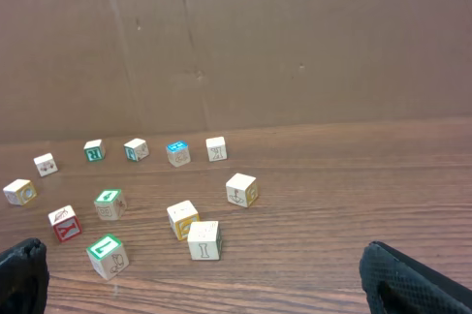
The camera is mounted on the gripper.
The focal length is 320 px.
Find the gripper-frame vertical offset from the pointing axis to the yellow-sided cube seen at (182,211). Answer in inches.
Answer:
6.3 in down
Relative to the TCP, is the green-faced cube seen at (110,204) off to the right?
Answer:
no
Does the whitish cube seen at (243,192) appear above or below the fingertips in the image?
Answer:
above
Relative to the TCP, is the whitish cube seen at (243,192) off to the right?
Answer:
yes
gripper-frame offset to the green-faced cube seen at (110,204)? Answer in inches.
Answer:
5.4 in left, 7.0 in down, 10.7 in forward
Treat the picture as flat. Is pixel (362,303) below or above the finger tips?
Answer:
below
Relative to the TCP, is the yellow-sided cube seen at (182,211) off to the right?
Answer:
no
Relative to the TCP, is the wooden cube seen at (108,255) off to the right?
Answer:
no
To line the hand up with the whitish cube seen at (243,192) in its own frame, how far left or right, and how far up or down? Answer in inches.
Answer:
1.5 in right, 6.0 in down
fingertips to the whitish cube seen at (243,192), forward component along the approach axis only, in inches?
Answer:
10.4 in
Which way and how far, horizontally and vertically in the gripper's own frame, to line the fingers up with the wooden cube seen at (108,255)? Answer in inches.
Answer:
4.3 in left, 6.9 in down
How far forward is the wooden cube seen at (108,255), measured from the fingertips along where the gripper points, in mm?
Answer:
176 mm
